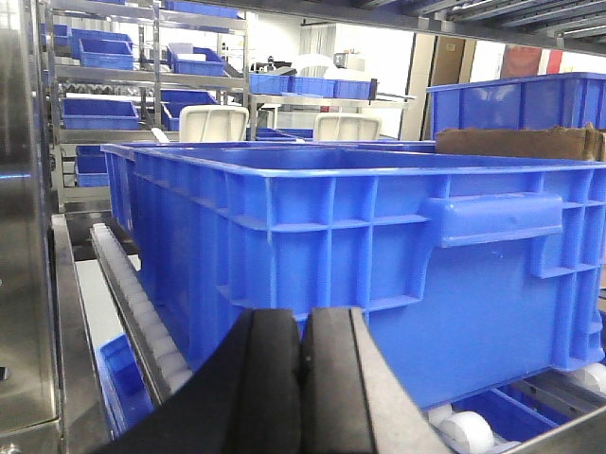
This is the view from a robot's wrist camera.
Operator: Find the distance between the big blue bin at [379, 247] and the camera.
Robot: Roughly 10.9 in from the viewpoint.
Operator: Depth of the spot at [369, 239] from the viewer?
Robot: That's 10.4 in.
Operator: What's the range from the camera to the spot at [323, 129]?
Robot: Somewhere near 102.2 in.
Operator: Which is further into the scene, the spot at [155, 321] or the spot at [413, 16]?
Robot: The spot at [413, 16], I'd say.
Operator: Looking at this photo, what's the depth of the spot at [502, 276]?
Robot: Around 13.2 in.
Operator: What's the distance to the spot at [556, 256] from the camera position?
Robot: Roughly 14.1 in from the viewpoint.
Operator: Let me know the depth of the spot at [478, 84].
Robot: That's 46.9 in.
